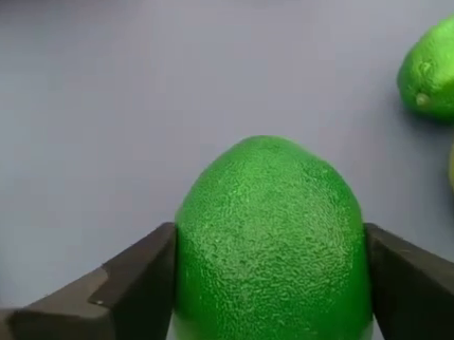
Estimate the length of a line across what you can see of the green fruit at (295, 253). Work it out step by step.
Actual span: about 5.1 cm
Edges: (178, 253), (364, 253)
Apparent span = 364 - 178 = 186 px
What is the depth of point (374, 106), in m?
0.19
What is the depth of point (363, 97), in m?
0.19
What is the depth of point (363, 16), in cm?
22.3
